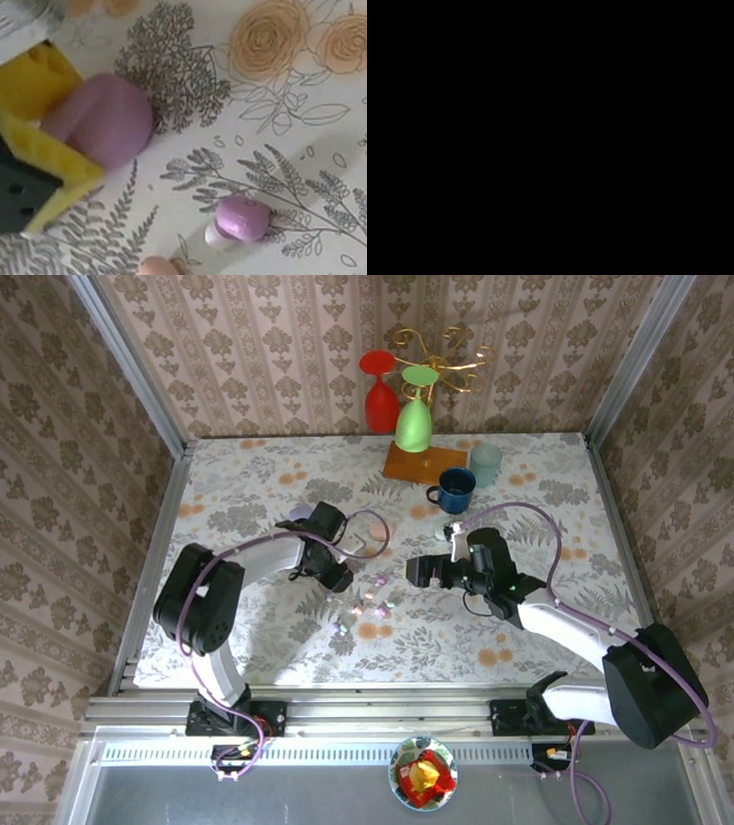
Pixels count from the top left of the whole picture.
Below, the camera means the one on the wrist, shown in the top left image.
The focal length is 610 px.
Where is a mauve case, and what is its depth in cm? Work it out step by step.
Position in the image: (110, 120)
Edge pixels: (69, 95), (146, 144)
Size in the image = sqrt((146 - 69)^2 + (144 - 95)^2) = 91 px
Physical size ≈ 4.2 cm
Depth = focal length * physical size / size in the image = 610 * 4.2 / 91 = 28.2 cm
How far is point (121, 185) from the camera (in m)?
0.284
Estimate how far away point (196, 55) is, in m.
0.288
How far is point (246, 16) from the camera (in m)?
0.280
